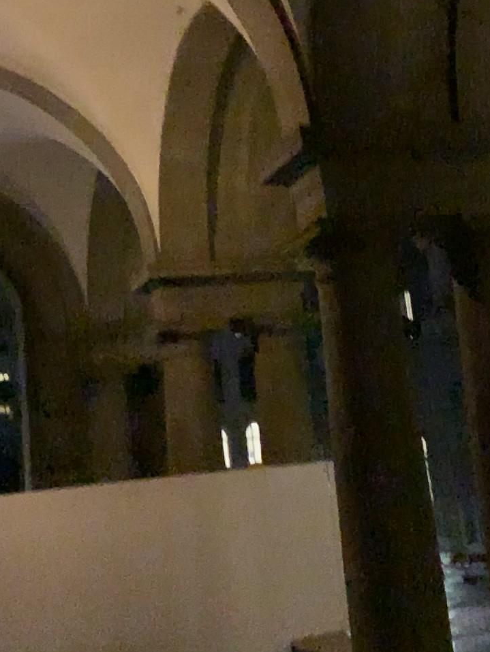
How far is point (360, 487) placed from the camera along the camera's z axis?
4.51 metres

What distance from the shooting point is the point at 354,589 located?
447 cm

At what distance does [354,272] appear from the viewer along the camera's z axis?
4608mm

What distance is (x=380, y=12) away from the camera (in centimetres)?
474

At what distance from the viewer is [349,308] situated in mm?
4586

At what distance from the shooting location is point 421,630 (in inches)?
176

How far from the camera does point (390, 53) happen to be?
4.78 m

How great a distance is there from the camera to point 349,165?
4.63 metres

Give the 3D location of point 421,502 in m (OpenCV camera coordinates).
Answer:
(0.74, 0.73, 4.66)

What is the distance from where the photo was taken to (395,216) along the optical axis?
15.5ft
